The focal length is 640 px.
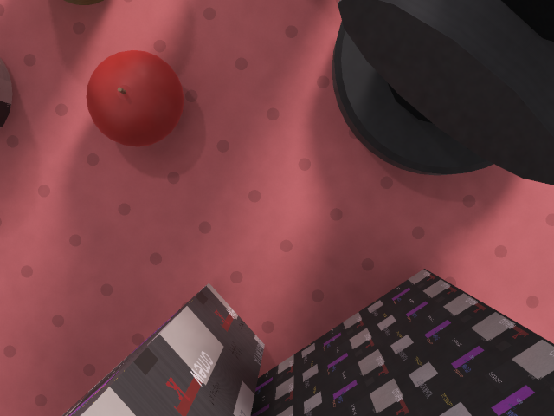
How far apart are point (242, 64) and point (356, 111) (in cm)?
8.9

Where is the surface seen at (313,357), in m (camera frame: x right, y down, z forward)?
(0.023, 0.093, 0.399)

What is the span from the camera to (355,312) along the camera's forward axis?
17.29 inches

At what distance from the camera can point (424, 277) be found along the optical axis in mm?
412

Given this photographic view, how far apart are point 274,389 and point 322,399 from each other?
0.255 ft

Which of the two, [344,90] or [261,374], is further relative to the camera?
[261,374]

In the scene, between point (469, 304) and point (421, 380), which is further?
point (469, 304)

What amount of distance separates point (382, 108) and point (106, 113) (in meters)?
0.169

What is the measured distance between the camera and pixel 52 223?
1.455ft

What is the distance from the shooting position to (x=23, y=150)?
0.443m

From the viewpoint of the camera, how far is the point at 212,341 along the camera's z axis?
341 mm

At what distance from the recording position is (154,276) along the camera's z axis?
0.442 meters

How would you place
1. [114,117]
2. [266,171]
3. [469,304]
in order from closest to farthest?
[469,304] < [114,117] < [266,171]

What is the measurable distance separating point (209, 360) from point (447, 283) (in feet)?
0.472

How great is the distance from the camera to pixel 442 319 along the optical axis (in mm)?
314

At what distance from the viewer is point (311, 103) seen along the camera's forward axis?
17.19 inches

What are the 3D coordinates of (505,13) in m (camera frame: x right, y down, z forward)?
(0.069, -0.059, 0.194)

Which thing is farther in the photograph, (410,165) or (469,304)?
(410,165)

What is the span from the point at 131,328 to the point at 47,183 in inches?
4.53

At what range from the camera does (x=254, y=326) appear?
441mm

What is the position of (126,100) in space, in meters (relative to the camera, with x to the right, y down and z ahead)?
(-0.090, -0.064, 0.384)

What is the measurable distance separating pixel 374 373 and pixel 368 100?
6.91 inches

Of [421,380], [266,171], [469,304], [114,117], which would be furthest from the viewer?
[266,171]
